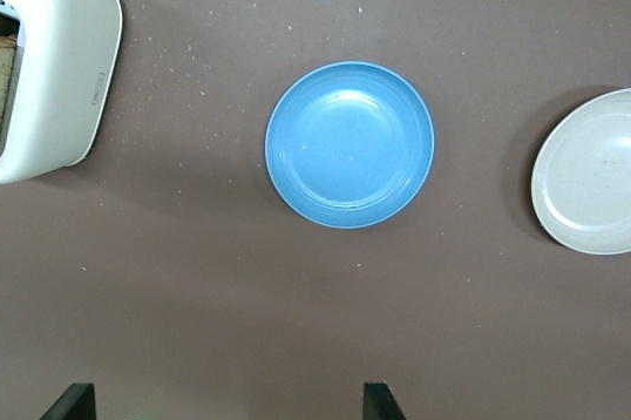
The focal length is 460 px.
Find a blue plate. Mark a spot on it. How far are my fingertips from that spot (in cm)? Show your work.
Where the fingertips would meet: pixel (230, 392), depth ≈ 16.4 cm
Blue plate: pixel (351, 128), depth ≈ 54.9 cm
Ahead = object depth - fingertip depth = 54.9 - 16.4 = 38.5 cm
Right of the fingertips ≈ 12.1 cm
Down from the fingertips ≈ -17.4 cm
Distance = √(ahead² + right² + down²) = √(38.5² + 12.1² + (-17.4)²) = 43.9 cm
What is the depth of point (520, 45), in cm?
51.6
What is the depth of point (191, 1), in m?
0.53
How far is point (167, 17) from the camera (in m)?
0.53
